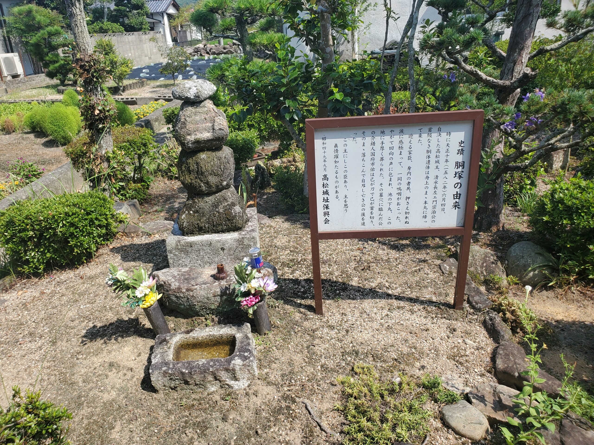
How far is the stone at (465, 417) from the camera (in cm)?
164.2
